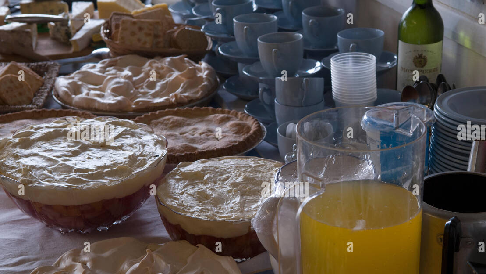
Please tell me the depth of the basket of cracker @ x=153, y=35 as seen from the camera. A rough figure will do. Spell it out. One hundred fifty-two centimetres.
Could you estimate how far the meringue topped pie @ x=136, y=84 is from the camera? A rough figure will do. Spell it out. One hundred forty-one centimetres.
What distance is the point at x=126, y=62 from the camera at? A rough figure will do. Spell it out. One hundred forty-eight centimetres.
what depth is the clear plastic jug @ x=351, y=210 at
A rough figure will do. Spell it out. Eighty-two centimetres.
Say which is more distant from the camera: the wicker basket @ x=154, y=52 or the point at x=63, y=198. The wicker basket @ x=154, y=52.
The basket of cracker @ x=153, y=35 and the clear plastic jug @ x=351, y=210: distance? A rough figure will do. Spell it out. Eighty-two centimetres.
